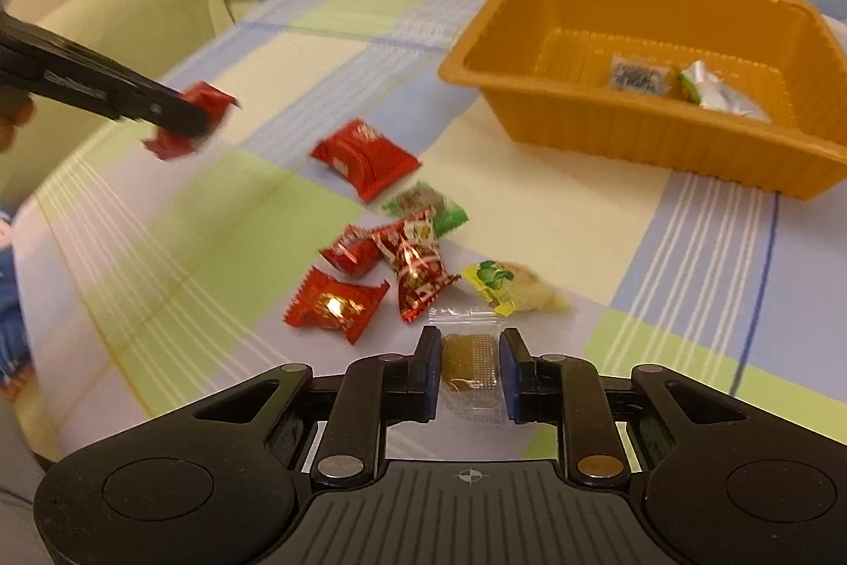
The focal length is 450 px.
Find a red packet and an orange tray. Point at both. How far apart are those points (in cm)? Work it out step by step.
Red packet: at (365, 157), depth ~ 25.8 cm
Orange tray: at (667, 137), depth ~ 22.5 cm
Offset across the image ~ 17.1 cm
Depth offset = 25.8 - 22.5 = 3.3 cm
Distance = sqrt(offset across the image**2 + depth offset**2) = sqrt(17.1**2 + 3.3**2) = 17.4 cm
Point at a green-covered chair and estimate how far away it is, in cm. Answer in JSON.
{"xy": [146, 0], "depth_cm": 89.6}
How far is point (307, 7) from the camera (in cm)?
49.6
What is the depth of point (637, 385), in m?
0.083
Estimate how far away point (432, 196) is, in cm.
24.0
